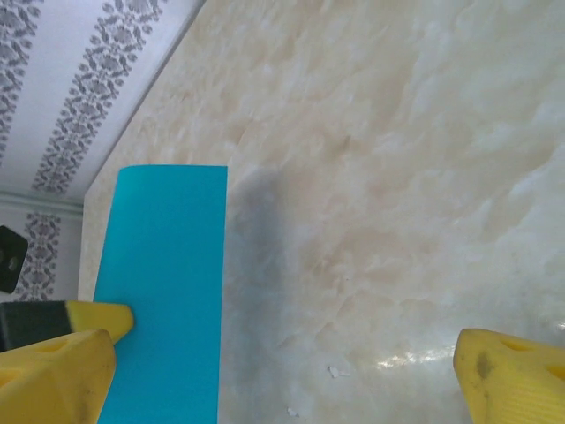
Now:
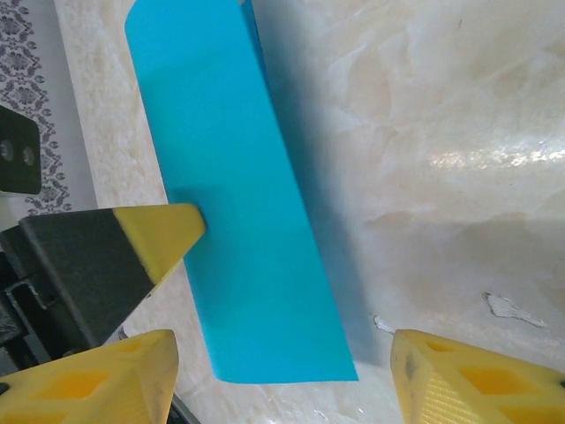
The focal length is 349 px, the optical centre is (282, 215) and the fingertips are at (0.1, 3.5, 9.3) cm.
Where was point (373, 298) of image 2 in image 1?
[285, 394]
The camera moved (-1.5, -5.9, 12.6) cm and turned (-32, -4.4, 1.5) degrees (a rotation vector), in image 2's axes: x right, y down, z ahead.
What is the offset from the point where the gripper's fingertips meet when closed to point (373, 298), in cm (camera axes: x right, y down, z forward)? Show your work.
Match in image 1: (285, 394)
Lens distortion: small
Without the rotation = (285, 394) rotated by (32, 4.4, -1.5) degrees = (313, 185)
Shift in y = 185 − 298 = -113 px
Pixels from centre = 185 − 215 = -30 px
Depth = (focal length × move down − pixels from centre × move ahead) / shift = (349 × (-5.9) − (-30) × 12.6) / (-113) = (-2059.1 − (-378)) / (-113) = -1681.1 / (-113) = 14.9 cm
Right of the camera = (x − centre x) × depth / focal length = (373 − 282) × 14.9 / 349 = 3.9 cm
Down from the camera = (y − centre y) × depth / focal length = (298 − 215) × 14.9 / 349 = 3.5 cm
From the fingertips = (right, down, depth) − fingertips = (3.9, 3.5, 14.9) − (0.1, 3.5, 9.3) = (3.8, 0.0, 5.6) cm
Would the fingertips close on that exact spot? no
